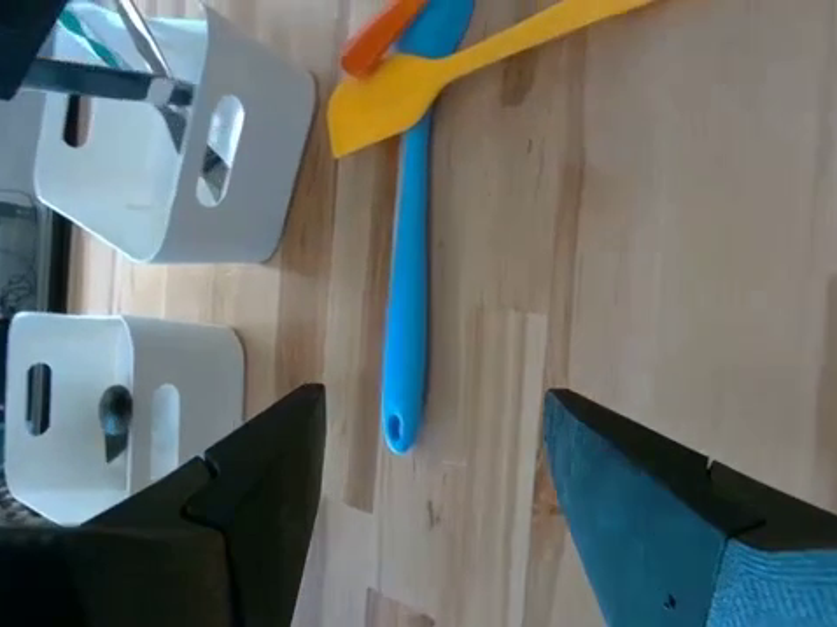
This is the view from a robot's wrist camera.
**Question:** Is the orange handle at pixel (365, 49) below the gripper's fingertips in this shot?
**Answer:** no

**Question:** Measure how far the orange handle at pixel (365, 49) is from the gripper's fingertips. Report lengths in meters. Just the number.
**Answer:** 0.23

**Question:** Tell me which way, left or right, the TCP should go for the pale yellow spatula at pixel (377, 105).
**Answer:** left

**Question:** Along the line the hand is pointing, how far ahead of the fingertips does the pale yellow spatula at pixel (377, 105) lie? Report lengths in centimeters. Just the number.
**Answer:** 20

